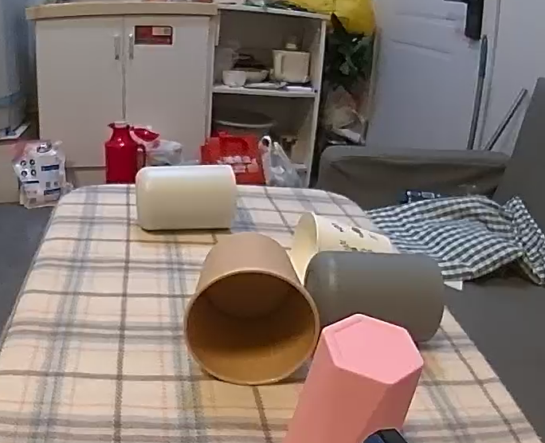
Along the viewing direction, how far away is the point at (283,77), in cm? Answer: Approximately 216.3 cm.
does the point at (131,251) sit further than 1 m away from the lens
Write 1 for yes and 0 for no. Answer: 0
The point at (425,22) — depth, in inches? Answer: The point at (425,22) sits about 71.9 in away.
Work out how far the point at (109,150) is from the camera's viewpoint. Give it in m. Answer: Its depth is about 1.648 m.
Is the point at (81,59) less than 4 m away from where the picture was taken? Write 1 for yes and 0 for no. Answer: 1
